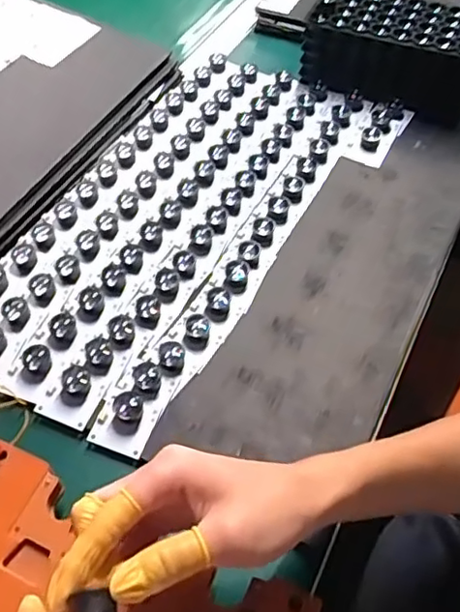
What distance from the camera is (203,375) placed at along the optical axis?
49.3 centimetres

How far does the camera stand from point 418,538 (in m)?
0.520

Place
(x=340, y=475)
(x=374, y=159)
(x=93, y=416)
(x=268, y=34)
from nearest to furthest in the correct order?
(x=340, y=475), (x=93, y=416), (x=374, y=159), (x=268, y=34)

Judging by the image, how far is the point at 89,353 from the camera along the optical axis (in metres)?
0.489

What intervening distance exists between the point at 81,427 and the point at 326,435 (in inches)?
7.36

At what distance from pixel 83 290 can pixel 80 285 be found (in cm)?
2.3

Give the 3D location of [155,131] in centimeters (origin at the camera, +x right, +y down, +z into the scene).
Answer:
(-8.2, -19.3, 66.0)

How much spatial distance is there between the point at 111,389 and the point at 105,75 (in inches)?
16.91

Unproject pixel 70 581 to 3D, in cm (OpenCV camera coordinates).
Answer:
(-7.6, 13.1, 29.1)

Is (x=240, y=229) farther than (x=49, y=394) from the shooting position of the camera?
Yes

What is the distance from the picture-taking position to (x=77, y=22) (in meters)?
0.708

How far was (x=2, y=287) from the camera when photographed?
542mm

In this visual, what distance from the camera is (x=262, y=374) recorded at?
1.628ft

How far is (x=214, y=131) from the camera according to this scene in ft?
2.168

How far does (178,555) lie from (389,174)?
0.459 metres

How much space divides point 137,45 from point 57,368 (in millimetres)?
435

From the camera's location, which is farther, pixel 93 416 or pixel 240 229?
pixel 240 229

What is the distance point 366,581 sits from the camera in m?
0.512

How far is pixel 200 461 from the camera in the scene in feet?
1.081

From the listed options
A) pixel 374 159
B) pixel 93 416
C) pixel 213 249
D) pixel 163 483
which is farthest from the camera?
pixel 374 159

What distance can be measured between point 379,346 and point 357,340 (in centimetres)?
1.8

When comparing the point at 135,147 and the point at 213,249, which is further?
the point at 135,147

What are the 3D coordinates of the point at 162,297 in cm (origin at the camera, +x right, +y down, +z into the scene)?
(-5.9, -0.8, 53.1)
